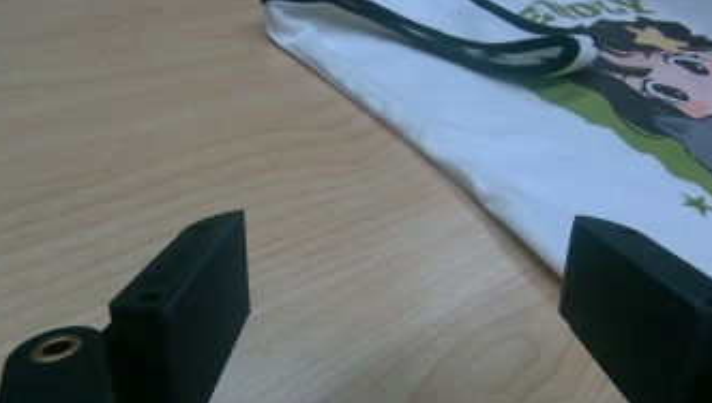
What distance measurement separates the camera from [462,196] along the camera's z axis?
180mm

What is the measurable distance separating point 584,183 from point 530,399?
9.7 cm

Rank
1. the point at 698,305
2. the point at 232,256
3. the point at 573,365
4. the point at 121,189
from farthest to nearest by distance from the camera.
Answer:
the point at 121,189 → the point at 573,365 → the point at 232,256 → the point at 698,305

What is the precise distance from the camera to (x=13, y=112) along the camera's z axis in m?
0.20

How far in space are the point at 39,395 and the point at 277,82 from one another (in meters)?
0.20

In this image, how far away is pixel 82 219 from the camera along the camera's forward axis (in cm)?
16.0

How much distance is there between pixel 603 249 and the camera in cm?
8.5

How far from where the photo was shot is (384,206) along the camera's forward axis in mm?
173

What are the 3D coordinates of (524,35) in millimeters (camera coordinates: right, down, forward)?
(97, -96, 266)

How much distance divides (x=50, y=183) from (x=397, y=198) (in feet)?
0.43

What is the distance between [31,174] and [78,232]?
40 mm

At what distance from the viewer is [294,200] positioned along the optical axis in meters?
0.17

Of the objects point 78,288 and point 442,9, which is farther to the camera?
point 442,9

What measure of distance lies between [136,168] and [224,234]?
0.376 ft

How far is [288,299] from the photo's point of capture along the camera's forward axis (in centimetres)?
14.1

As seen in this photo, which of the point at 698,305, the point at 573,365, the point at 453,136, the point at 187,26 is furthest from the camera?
the point at 187,26

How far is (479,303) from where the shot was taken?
144mm

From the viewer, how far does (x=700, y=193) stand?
0.603 feet

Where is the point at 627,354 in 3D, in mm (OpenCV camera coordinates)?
(46, 26, 78)

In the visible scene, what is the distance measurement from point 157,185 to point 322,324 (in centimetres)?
8.6

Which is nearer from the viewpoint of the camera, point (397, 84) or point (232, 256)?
point (232, 256)

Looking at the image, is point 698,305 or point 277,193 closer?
point 698,305

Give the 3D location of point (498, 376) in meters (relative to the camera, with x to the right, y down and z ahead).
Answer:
(0.039, 0.048, 0.127)
